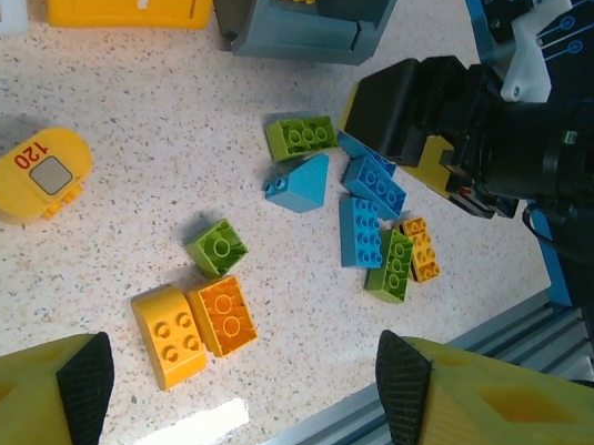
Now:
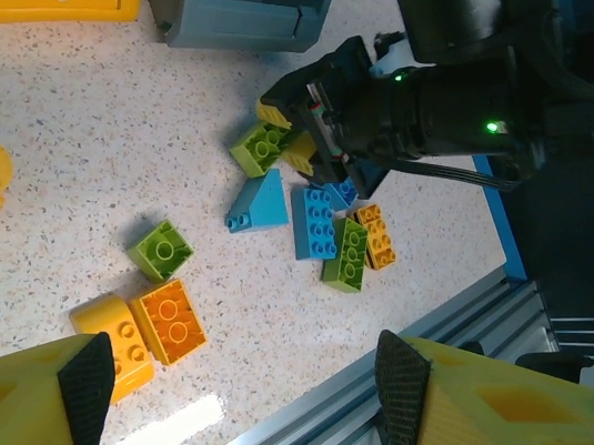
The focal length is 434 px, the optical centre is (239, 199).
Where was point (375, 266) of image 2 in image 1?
[419, 279]
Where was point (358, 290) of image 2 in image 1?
[401, 301]
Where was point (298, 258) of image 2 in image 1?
[343, 265]
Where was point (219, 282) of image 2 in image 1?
[268, 282]
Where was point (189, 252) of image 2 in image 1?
[244, 251]
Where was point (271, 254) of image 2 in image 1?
[318, 259]
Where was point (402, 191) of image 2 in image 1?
[447, 207]
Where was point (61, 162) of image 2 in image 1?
[130, 158]
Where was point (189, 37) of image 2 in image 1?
[253, 46]
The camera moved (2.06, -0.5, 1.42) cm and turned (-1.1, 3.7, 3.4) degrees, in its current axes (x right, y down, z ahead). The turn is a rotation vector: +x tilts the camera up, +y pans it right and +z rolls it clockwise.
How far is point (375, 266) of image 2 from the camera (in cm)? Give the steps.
Same point in image 1: (419, 279)
Lens distortion: small
Corrected for the turn = (419, 279) rotated by (1.1, -3.7, -3.4) degrees = (391, 259)
Disparity in x = 391 - 375 = 16 px
Pixels from centre = 391 - 239 = 152 px
Depth = (focal length * move right - pixels from centre * move ahead) / disparity = (434 * 2.06 - 152 * 1.42) / 16 = (894.04 - 215.84) / 16 = 678.2 / 16 = 42.4 cm
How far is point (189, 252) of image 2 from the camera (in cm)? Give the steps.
Same point in image 1: (244, 251)
Lens distortion: small
Corrected for the turn = (244, 251) rotated by (1.1, -3.7, -3.4) degrees = (219, 243)
Disparity in x = 219 - 189 = 30 px
Pixels from centre = 219 - 239 = -20 px
Depth = (focal length * move right - pixels from centre * move ahead) / disparity = (434 * 2.06 - (-20) * 1.42) / 30 = (894.04 - (-28.4)) / 30 = 922.44 / 30 = 30.7 cm
